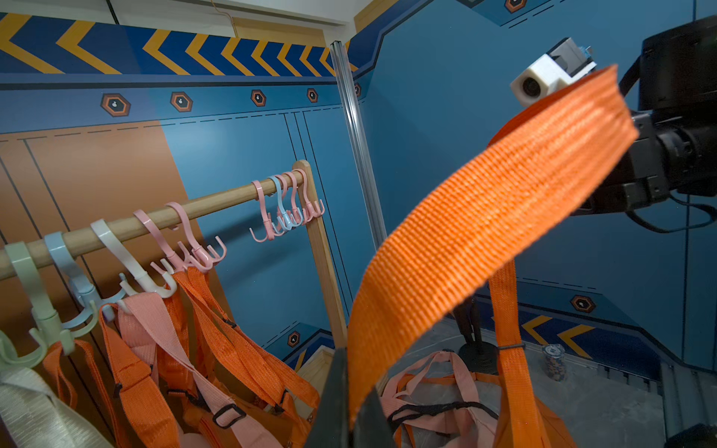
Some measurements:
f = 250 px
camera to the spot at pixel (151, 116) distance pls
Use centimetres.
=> about 54.8 centimetres
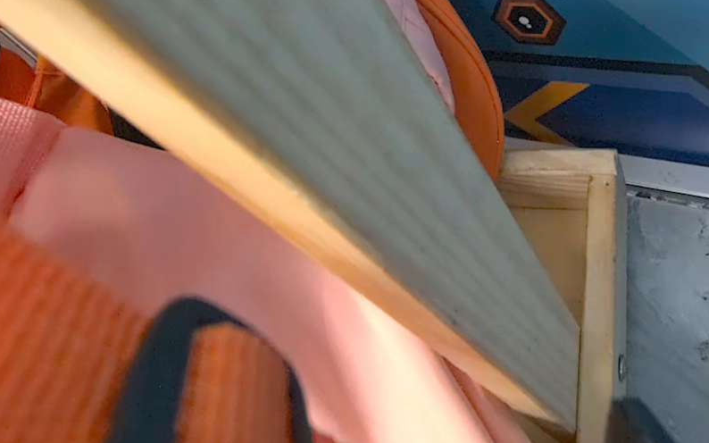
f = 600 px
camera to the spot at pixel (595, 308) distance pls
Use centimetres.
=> about 30.8 centimetres
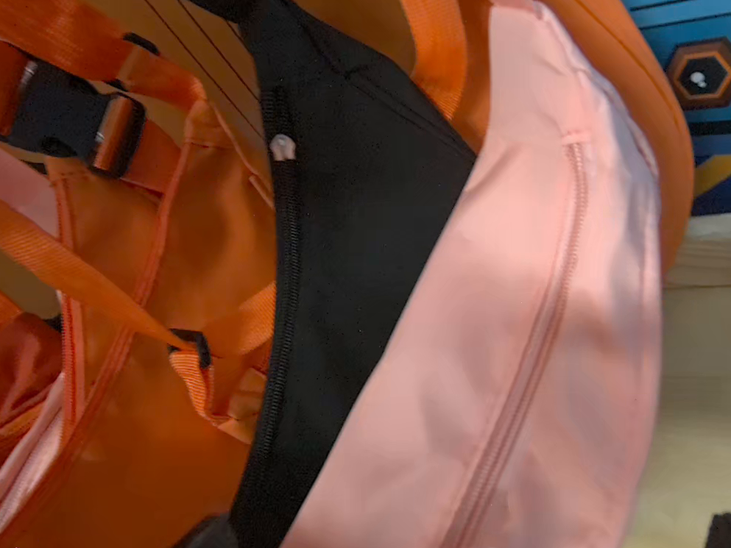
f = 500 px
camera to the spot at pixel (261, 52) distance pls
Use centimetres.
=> about 20.9 centimetres
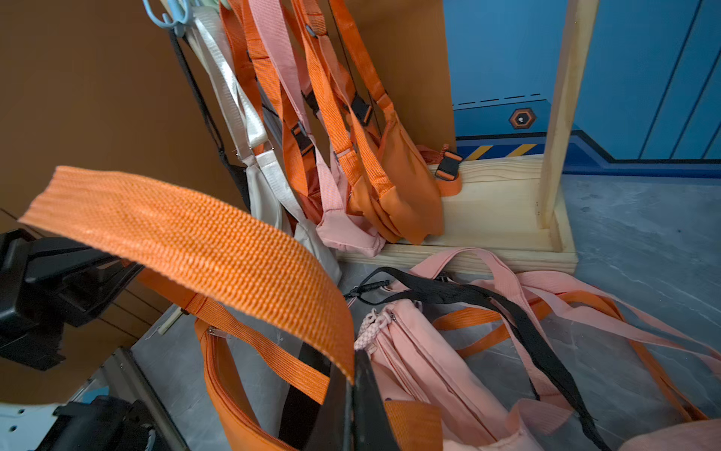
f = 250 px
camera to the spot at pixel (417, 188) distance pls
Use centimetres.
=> about 52.5 centimetres
